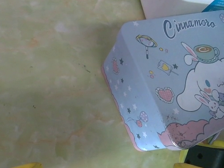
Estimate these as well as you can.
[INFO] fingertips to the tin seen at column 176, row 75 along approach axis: 94 mm
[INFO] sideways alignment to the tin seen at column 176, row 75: right 66 mm
